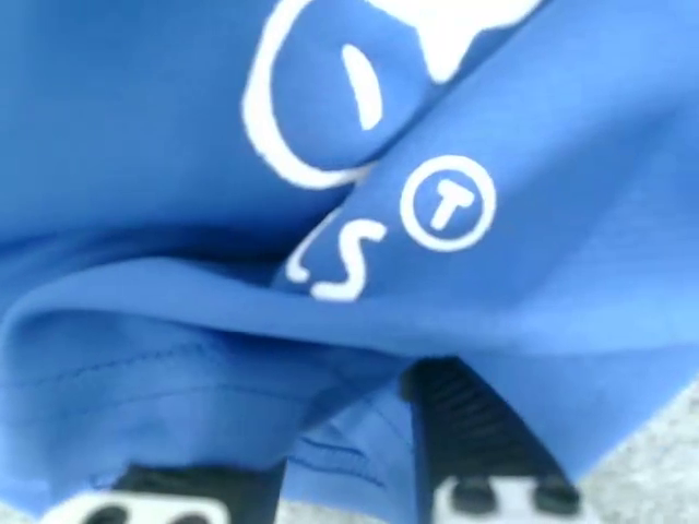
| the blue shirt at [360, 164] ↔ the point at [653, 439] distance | 107 mm |
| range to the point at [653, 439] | 131 mm |
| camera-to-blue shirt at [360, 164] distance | 103 mm |
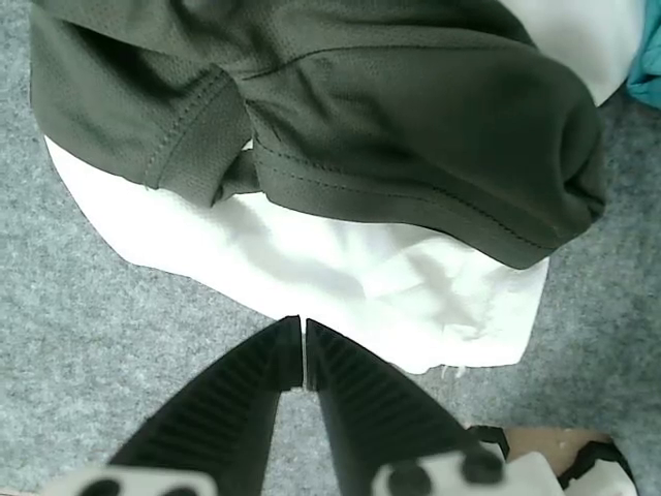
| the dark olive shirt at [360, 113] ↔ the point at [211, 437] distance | 105 mm |
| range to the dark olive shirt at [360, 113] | 150 mm |
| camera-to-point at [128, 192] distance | 153 mm |
